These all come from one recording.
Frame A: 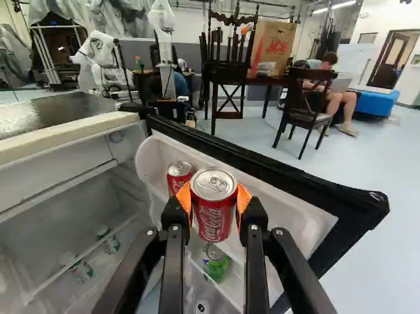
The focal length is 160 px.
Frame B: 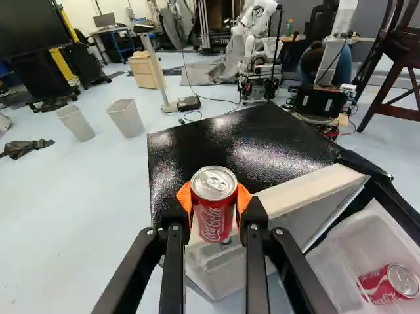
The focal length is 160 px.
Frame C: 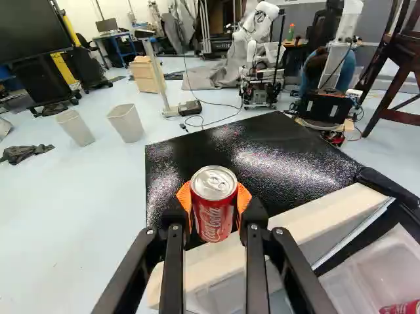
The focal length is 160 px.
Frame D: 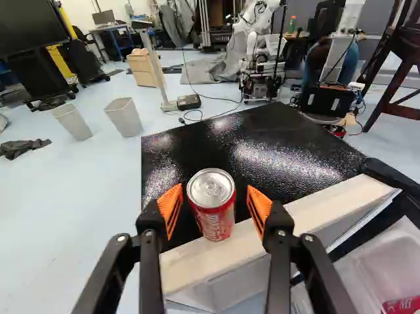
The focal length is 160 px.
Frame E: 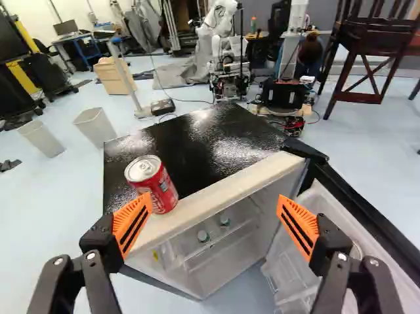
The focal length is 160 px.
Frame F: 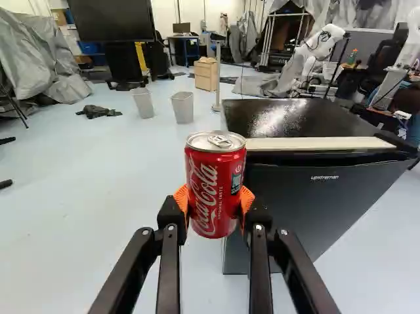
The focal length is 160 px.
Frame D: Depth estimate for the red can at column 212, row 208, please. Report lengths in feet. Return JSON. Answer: {"answer_ft": 0.6}
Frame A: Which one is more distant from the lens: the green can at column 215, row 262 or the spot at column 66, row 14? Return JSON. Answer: {"answer": "spot at column 66, row 14"}
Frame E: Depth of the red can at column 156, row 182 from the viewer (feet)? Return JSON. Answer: {"answer_ft": 0.9}
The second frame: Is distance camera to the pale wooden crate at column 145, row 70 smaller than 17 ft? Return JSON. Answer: {"answer": true}
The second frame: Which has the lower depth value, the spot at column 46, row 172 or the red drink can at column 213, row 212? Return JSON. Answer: {"answer": "red drink can at column 213, row 212"}
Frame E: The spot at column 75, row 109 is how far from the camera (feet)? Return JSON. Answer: {"answer_ft": 9.6}
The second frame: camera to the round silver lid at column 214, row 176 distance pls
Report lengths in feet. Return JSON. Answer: {"answer_ft": 0.6}
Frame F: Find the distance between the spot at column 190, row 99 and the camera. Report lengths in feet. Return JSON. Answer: {"answer_ft": 7.0}
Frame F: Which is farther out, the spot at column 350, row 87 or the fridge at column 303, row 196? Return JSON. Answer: {"answer": "spot at column 350, row 87"}
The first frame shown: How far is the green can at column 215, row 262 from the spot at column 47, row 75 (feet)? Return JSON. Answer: {"answer_ft": 21.3}
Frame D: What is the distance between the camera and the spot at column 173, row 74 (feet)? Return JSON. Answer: {"answer_ft": 12.5}
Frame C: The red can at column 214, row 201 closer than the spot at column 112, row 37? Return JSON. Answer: {"answer": true}
